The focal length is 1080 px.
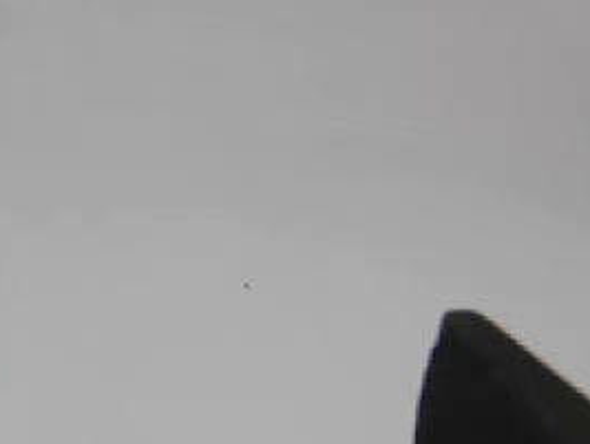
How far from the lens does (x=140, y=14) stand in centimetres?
45.6

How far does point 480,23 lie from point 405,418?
193 mm

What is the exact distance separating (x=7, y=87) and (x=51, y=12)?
0.149ft

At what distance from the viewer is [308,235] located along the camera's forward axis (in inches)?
15.85

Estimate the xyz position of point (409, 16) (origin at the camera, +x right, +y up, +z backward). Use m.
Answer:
(0.049, 0.089, -0.476)

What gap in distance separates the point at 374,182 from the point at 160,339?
0.107m

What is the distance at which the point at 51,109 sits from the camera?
0.420m

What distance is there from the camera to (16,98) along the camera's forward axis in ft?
1.379

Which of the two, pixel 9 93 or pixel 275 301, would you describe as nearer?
pixel 275 301

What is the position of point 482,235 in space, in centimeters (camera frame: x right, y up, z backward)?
(6.8, -0.5, -41.3)

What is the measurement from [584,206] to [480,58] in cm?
8.0

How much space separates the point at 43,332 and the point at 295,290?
0.090m

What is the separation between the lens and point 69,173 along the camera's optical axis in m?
0.403

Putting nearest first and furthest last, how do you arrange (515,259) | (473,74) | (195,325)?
(195,325) → (515,259) → (473,74)

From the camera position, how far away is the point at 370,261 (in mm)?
399

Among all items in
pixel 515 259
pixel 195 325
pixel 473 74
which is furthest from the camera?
pixel 473 74

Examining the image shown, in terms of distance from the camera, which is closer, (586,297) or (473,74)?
(586,297)

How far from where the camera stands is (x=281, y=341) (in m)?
0.375

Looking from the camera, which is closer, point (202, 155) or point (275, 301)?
point (275, 301)

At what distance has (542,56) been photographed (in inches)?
18.57

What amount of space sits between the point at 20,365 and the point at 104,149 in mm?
97

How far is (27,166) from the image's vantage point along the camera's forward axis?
1.320ft

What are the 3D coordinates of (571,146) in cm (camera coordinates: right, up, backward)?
(10.7, 3.0, -44.4)
